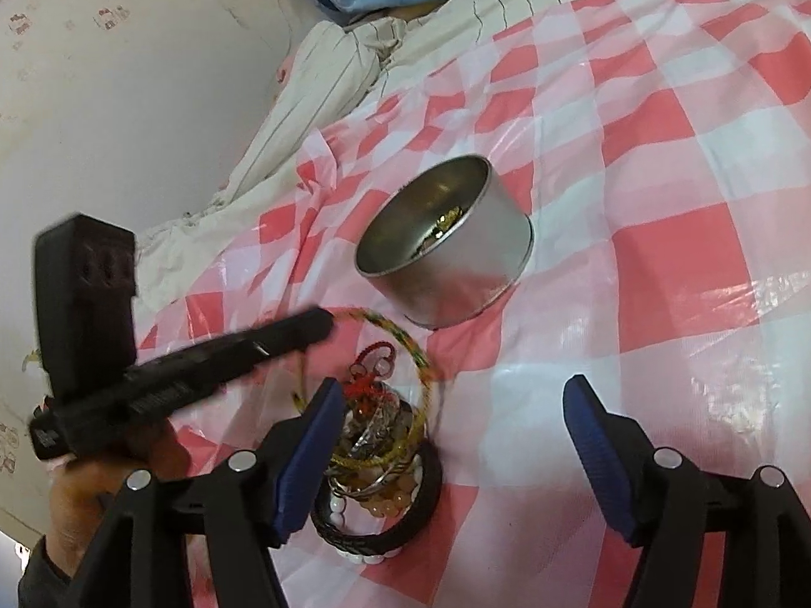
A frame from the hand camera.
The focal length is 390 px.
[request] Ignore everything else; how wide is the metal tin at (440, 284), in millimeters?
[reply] I'd say 84 millimeters.
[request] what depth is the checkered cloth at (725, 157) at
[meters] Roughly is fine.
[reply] Roughly 0.14 meters from the viewpoint.
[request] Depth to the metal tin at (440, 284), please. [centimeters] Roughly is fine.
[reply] 19 centimeters, roughly.
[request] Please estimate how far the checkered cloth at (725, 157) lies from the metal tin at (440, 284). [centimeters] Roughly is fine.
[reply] About 15 centimeters.
